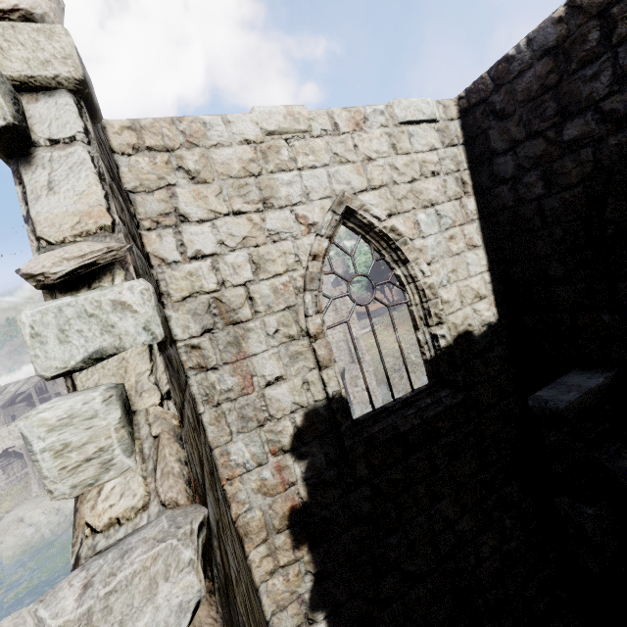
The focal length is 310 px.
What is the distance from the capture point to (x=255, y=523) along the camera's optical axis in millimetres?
3590

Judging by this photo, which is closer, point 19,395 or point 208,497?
point 208,497

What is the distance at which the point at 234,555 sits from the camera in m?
2.20

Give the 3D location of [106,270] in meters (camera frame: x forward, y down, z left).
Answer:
(1.68, -0.23, 1.11)

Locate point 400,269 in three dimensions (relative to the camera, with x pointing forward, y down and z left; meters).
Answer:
(4.73, -0.66, -1.31)

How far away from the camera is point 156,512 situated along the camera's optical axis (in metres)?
1.20

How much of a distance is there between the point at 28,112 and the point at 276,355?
286 centimetres

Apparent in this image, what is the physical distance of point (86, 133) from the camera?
6.19ft

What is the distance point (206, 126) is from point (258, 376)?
2992 millimetres

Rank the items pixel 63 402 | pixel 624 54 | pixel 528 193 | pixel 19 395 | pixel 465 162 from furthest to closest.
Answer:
pixel 19 395 → pixel 465 162 → pixel 528 193 → pixel 624 54 → pixel 63 402

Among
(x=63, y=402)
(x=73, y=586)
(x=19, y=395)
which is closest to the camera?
(x=73, y=586)

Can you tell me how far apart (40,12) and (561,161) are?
5.35 meters

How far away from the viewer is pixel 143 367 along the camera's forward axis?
5.25ft

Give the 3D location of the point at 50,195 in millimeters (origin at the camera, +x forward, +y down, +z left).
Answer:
(1727, -650, 1449)

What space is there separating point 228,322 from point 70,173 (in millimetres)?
2094

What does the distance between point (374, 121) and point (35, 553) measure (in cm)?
3462

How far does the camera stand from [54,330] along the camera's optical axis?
149 cm

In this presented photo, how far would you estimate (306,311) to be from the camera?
3.90 meters

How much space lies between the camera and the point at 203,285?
355 centimetres

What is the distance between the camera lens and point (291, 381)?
385cm

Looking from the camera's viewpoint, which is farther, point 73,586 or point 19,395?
point 19,395

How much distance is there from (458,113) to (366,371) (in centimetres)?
2138

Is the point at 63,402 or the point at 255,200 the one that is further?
the point at 255,200
